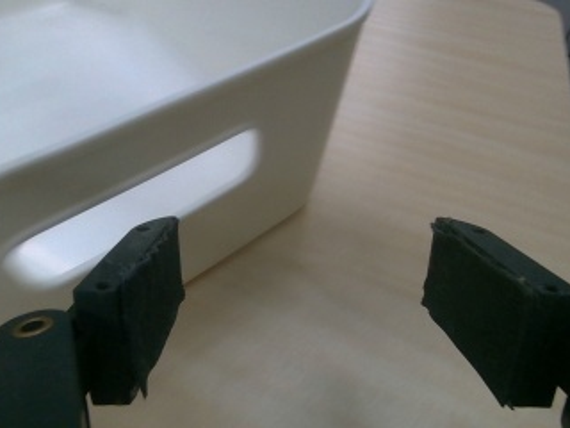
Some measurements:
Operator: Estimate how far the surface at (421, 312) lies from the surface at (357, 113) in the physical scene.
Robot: 5 in or so.
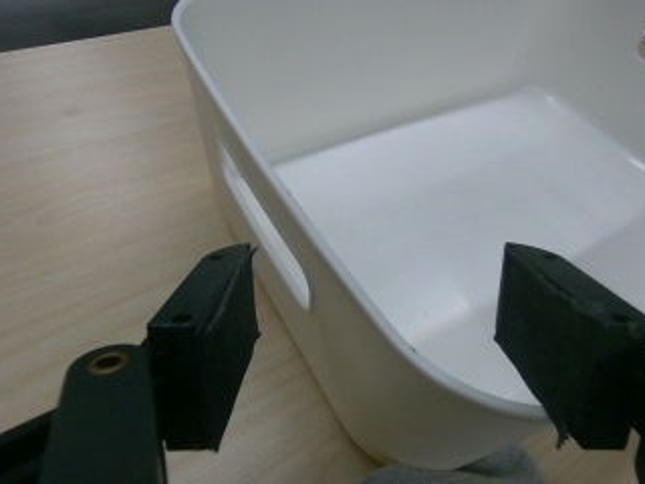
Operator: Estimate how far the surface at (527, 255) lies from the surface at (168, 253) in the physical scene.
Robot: 7 in or so.
